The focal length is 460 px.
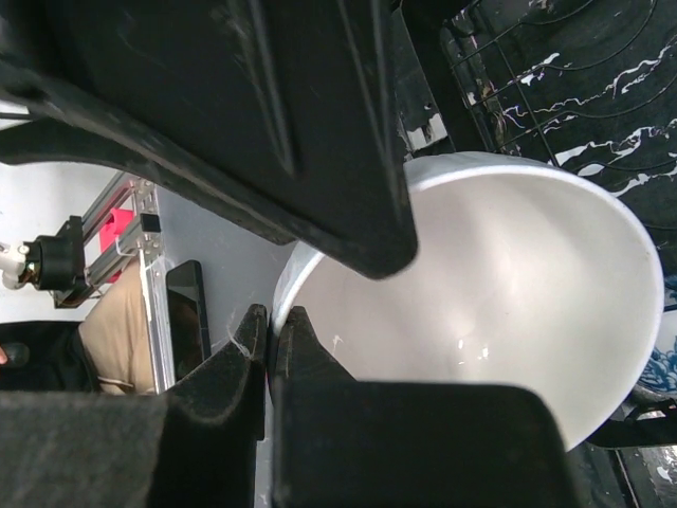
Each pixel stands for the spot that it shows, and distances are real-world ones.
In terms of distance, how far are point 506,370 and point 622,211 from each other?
0.078 m

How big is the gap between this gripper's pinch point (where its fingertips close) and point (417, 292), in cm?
6.2

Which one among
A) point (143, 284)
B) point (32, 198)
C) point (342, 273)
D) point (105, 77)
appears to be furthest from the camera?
point (32, 198)

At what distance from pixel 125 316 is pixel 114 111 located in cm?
80.5

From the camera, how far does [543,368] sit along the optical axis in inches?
6.80

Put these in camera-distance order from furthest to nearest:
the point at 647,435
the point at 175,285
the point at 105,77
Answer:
the point at 175,285 → the point at 647,435 → the point at 105,77

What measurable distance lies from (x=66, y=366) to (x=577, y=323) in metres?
0.953

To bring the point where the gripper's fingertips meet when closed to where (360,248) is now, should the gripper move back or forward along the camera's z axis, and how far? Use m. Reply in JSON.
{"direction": "back", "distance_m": 0.049}

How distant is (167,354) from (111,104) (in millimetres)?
627

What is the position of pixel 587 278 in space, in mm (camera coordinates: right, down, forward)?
(82, 8, 157)

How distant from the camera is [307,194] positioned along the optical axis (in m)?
0.094

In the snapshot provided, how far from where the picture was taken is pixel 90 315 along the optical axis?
2.961 ft

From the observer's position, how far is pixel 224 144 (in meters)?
0.087

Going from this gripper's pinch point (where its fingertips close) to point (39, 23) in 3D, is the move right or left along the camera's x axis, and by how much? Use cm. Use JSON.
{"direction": "left", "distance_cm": 2.8}

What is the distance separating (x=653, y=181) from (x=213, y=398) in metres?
0.288

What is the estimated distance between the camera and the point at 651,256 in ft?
0.445

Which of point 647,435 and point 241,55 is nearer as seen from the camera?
point 241,55

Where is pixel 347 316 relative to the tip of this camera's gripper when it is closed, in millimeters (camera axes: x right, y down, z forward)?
(23, 5, 28)

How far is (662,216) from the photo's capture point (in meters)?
0.268

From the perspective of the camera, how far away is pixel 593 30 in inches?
11.65

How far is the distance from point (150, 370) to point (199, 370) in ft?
2.315

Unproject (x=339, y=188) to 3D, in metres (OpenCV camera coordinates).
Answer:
(0.000, -0.013, 0.096)

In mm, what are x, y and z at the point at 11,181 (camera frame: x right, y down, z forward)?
(-1433, -318, 1885)

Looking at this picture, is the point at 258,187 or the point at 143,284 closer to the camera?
the point at 258,187

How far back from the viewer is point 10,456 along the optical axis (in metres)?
0.029

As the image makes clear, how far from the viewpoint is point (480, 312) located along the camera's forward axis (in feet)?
0.607

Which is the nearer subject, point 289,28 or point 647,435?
point 289,28
